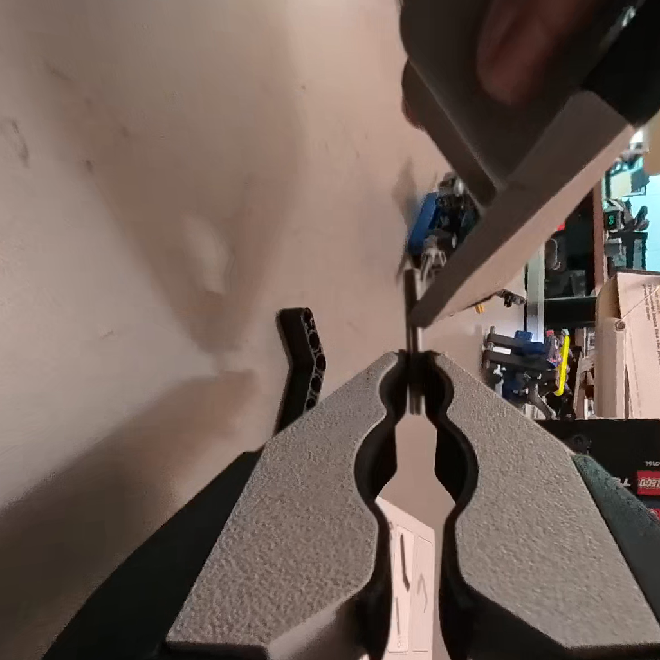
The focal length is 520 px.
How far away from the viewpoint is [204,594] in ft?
0.226

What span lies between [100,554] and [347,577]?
0.068m

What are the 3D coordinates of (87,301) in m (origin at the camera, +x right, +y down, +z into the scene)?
(-0.049, -0.005, 0.119)

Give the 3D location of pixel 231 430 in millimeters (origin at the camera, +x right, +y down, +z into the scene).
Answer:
(-27, 29, 150)

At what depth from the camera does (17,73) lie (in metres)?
0.113

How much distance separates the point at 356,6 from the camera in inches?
9.54

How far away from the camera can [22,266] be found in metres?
0.108

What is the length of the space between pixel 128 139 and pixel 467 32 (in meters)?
0.080

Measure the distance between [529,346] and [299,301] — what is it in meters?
0.270

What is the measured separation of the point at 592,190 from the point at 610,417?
157.6 cm

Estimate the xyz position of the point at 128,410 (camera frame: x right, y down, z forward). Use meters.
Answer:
(-0.044, 0.019, 0.123)

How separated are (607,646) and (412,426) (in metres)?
0.215

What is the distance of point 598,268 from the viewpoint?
175.2 cm

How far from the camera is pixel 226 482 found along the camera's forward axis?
8.9 cm

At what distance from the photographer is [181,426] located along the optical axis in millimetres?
135

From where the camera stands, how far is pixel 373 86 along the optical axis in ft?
0.830

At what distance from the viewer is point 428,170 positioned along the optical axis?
0.315 meters
